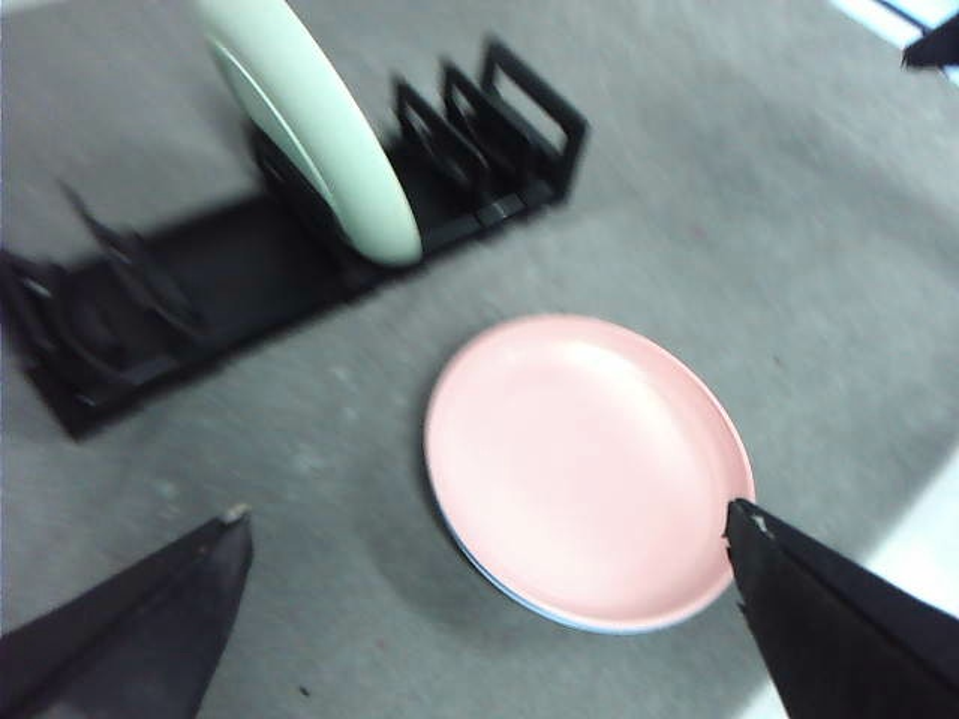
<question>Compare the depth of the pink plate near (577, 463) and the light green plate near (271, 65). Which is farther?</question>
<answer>The pink plate is farther.</answer>
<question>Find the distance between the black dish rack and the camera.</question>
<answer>43.2 cm from the camera.</answer>
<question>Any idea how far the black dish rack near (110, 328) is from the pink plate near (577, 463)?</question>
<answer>I get 30.8 cm.</answer>
